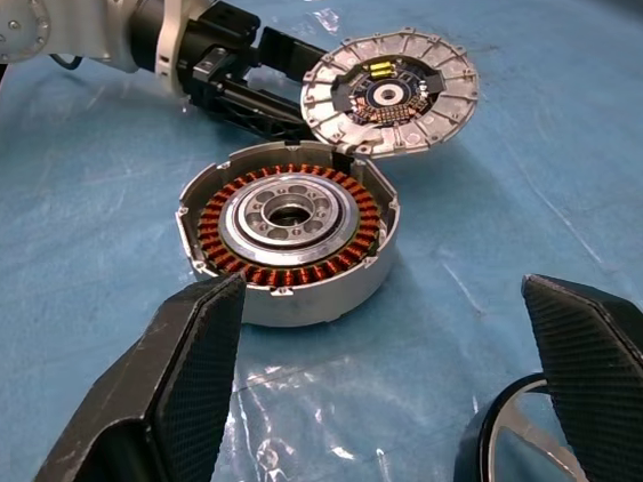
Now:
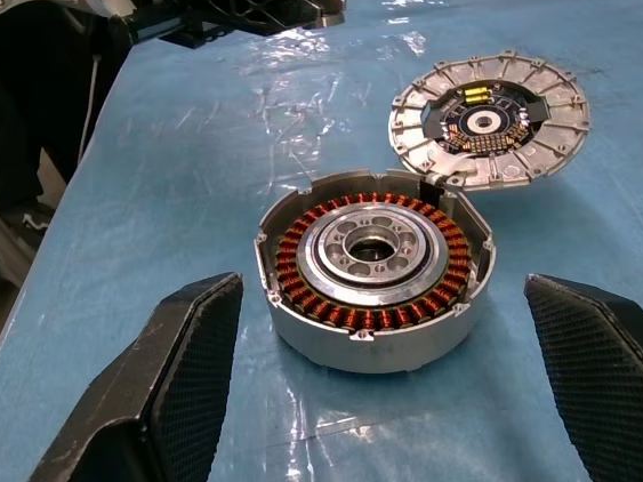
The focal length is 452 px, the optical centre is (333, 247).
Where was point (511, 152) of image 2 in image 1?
[412, 121]
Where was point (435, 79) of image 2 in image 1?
[343, 55]
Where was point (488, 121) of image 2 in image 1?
[392, 94]
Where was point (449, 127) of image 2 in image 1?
[357, 100]
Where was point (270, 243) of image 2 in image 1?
[191, 216]
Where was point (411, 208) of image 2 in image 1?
[325, 176]
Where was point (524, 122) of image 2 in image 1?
[424, 94]
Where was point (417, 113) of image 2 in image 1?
[327, 88]
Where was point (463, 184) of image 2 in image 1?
[370, 152]
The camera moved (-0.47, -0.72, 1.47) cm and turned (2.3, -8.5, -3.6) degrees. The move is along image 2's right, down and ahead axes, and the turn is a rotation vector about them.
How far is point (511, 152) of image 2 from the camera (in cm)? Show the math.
Match in image 1: (412, 121)
Lens distortion: small
With the camera's turn undone = (412, 121) rotated by (-2.3, 8.5, 3.6) degrees = (490, 143)
Parallax in x = 490 - 511 = -21 px
Pixels from centre = 490 - 333 = 157 px
Depth = (focal length × move right - pixels from centre × move ahead) / parallax = (452 × (-0.47) - 157 × 1.47) / (-21) = (-212.44 - 230.79) / (-21) = -443.23 / (-21) = 21.1 cm
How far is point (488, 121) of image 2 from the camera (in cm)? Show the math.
Match in image 1: (392, 94)
Lens distortion: small
With the camera's turn undone = (392, 94) rotated by (-2.3, 8.5, 3.6) degrees = (470, 116)
Parallax in x = 470 - 488 = -18 px
Pixels from centre = 470 - 333 = 137 px
Depth = (focal length × move right - pixels from centre × move ahead) / parallax = (452 × (-0.47) - 137 × 1.47) / (-18) = (-212.44 - 201.39) / (-18) = -413.83 / (-18) = 23.0 cm
